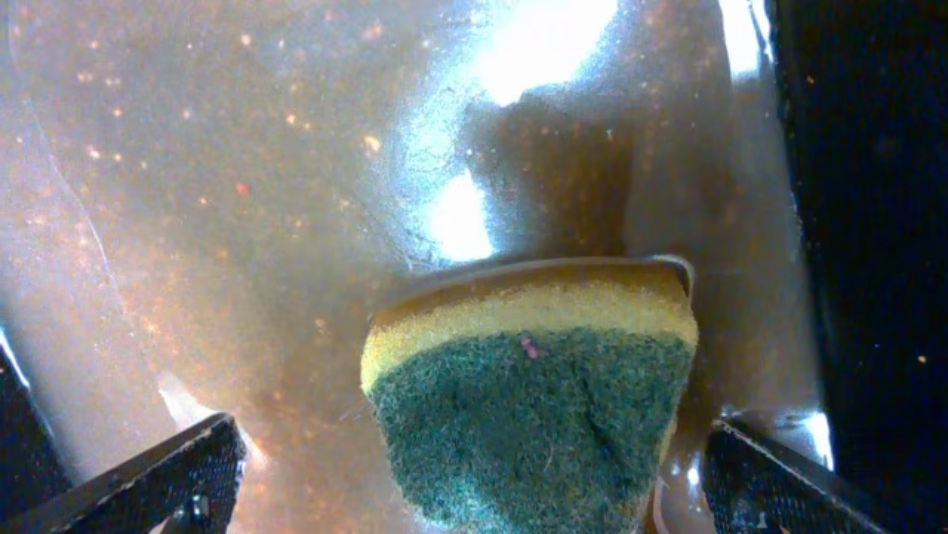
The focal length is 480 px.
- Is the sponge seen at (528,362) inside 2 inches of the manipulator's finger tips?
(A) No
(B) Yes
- (B)
